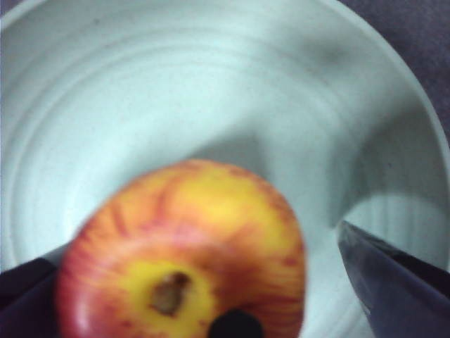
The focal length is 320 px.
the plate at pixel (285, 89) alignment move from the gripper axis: 0.021 m right, then 0.057 m up
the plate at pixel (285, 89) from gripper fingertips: 0.061 m
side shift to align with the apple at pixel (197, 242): 0.007 m left
